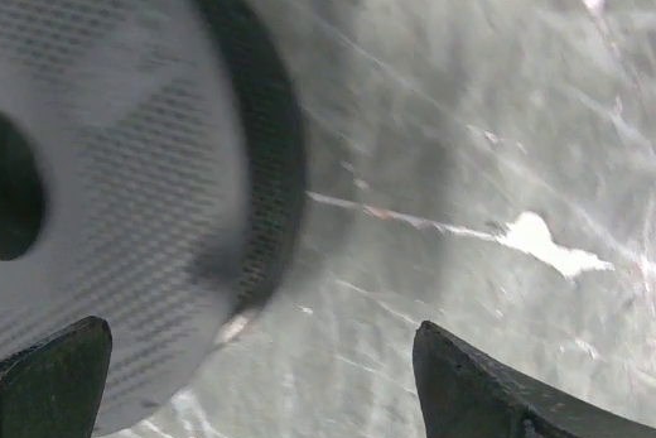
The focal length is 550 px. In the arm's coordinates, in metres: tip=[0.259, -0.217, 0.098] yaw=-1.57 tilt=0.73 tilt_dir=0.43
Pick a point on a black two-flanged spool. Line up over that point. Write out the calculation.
Black two-flanged spool: at (47, 115)
Where the gripper would land: (337, 263)
Error right in the picture ≈ -0.080 m
Error up in the picture ≈ 0.057 m
Picture right, in the arm's axes = (cos(yaw), sin(yaw)) = (cos(-1.57), sin(-1.57)) = (0.001, -1.000)
Picture up, in the arm's axes = (-sin(yaw), cos(yaw)) = (1.000, 0.001)
Move = error right * picture right + error up * picture up = -0.080 * (0.001, -1.000) + 0.057 * (1.000, 0.001) = (0.057, 0.080) m
New position = tip + move = (0.259, -0.217) + (0.057, 0.080) = (0.316, -0.137) m
Length of the move = sqrt(0.057^2 + 0.080^2) = 0.098 m
Lined up before moving (within 0.02 m)? 0.098 >= 0.02, so no
